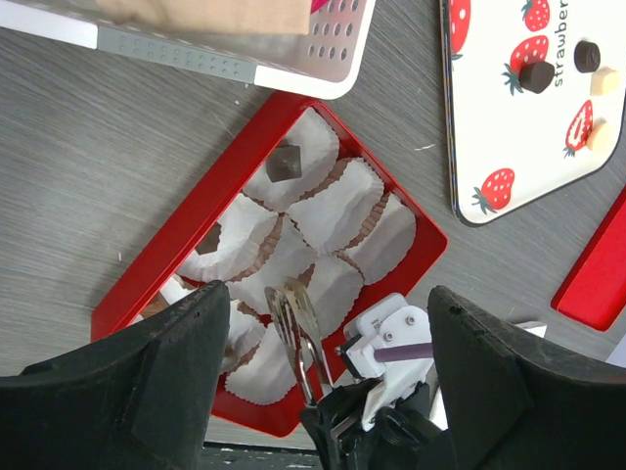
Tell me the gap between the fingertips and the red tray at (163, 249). ~20.0 cm
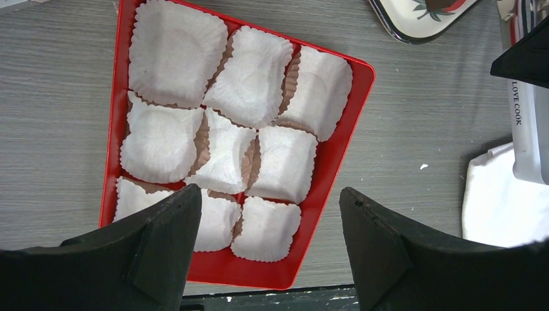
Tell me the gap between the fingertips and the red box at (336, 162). ~13.0 cm
